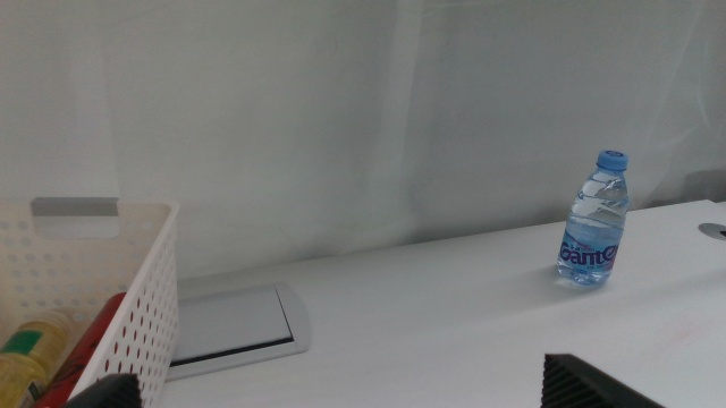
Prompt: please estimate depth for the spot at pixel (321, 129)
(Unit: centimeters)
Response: 56.8

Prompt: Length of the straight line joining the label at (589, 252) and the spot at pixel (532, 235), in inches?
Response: 3.6

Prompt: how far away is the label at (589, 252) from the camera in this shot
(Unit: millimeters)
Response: 570

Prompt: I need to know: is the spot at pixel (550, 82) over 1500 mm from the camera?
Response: No.

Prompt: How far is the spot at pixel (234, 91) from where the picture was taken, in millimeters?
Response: 513

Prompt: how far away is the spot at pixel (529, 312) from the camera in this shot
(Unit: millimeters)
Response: 525

